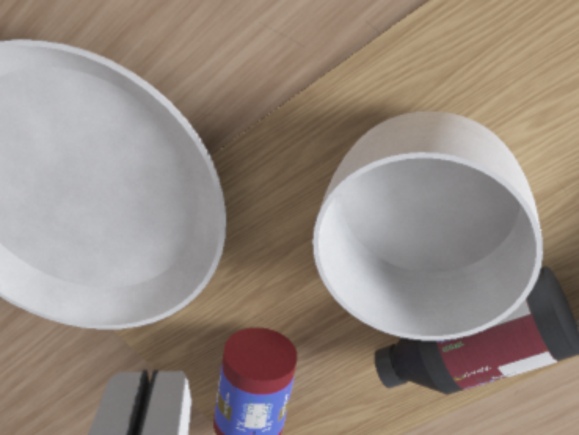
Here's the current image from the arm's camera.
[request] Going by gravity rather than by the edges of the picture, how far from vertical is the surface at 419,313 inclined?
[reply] 2°.
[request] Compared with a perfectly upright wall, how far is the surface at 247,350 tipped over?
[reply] 0°.
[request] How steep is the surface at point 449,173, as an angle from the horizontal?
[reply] 0°.
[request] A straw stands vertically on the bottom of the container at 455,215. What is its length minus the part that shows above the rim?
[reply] 6.3 cm.
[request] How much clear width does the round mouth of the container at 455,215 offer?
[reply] 13.1 cm.
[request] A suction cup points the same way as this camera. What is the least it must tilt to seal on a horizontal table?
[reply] 34°.
